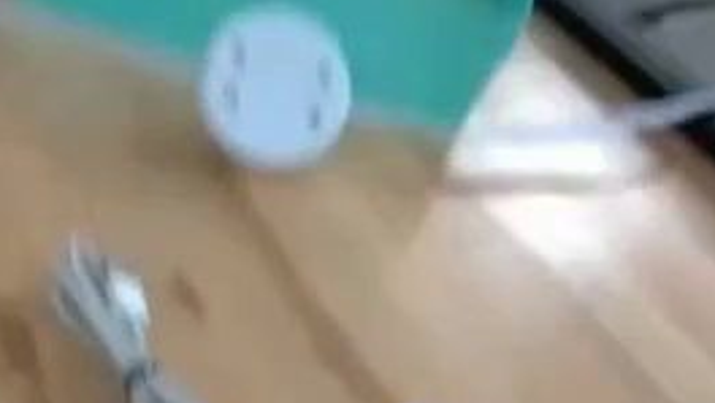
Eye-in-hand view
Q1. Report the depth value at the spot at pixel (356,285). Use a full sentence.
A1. Measured from the camera, the spot at pixel (356,285) is 352 millimeters away.

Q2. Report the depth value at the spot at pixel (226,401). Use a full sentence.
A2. Measured from the camera, the spot at pixel (226,401) is 297 millimeters away.

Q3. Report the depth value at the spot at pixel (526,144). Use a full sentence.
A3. Measured from the camera, the spot at pixel (526,144) is 447 millimeters away.

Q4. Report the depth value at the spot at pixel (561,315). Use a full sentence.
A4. Measured from the camera, the spot at pixel (561,315) is 368 millimeters away.

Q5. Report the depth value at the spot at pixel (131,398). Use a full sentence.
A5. Measured from the camera, the spot at pixel (131,398) is 278 millimeters away.

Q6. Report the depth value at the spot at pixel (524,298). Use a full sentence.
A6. Measured from the camera, the spot at pixel (524,298) is 371 millimeters away.

